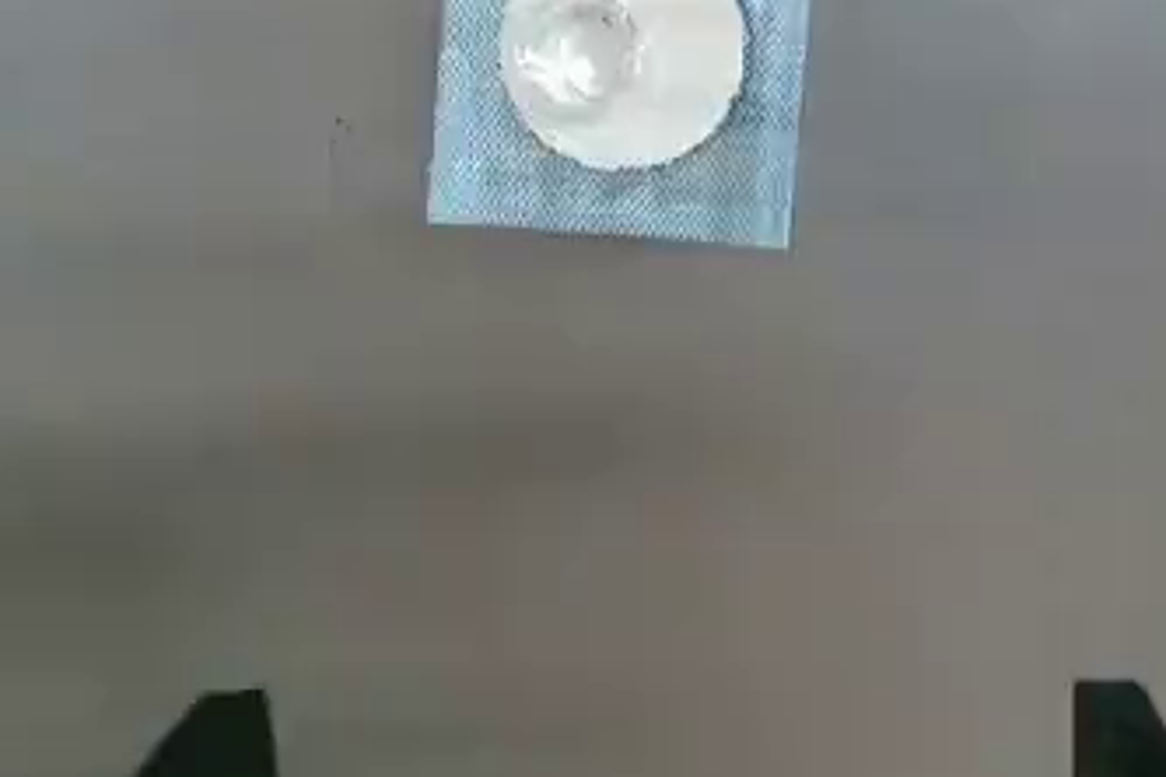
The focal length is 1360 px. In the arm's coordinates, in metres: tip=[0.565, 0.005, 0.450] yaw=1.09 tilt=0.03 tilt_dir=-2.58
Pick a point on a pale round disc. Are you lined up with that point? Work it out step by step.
Pale round disc: at (621, 36)
Where the gripper would land: (773, 243)
Offset right in the image ≈ -0.048 m
Offset up in the image ≈ 0.086 m
Image right, in the arm's axes = (cos(yaw), sin(yaw)) = (cos(1.09), sin(1.09)) = (0.462, 0.887)
Image up, in the arm's axes = (-sin(yaw), cos(yaw)) = (-0.887, 0.462)
Move = offset right × image right + offset up × image up = -0.048 × (0.462, 0.887) + 0.086 × (-0.887, 0.462) = (-0.098, -0.003) m
Target = tip + move = (0.565, 0.005) + (-0.098, -0.003) = (0.467, 0.002) m
Length of the move = √((-0.098)² + (-0.003)²) = 0.098 m
Lined up (within 0.02 m)? 0.098 ≥ 0.02, so no
